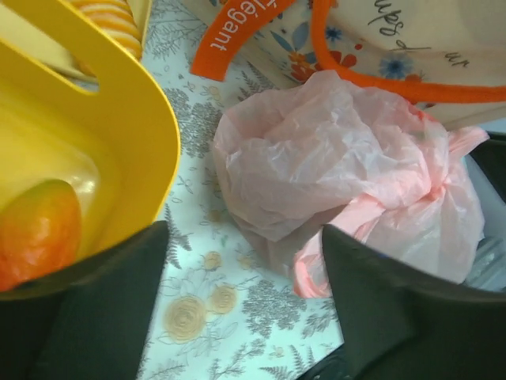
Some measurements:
Input: Question for the scene: gripper goes 7.7 centimeters ahead in its facing direction — is the yellow tray @ (18, 32) still beyond it? Format: JSON
Output: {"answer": true}
Input: The pink bag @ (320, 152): nearer than 5 centimeters to the end effector's fingertips? Format: JSON
Output: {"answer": false}
Input: By how much, and which way, is the orange-green fruit @ (41, 222) off to the side of the gripper, in cm? A rough figure will do. Format: JSON Count right as positive.
Output: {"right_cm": -12}
Input: Project the fingertip-to-orange-green fruit @ (41, 222) vector onto the approach axis: how long is it, in cm? A rough figure will do. Format: JSON
Output: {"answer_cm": 2}
Input: I need to line up with the yellow tray @ (18, 32). How far sideways, in cm? A rough figure will do. Format: JSON Use signs: + is right.
Output: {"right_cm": -18}
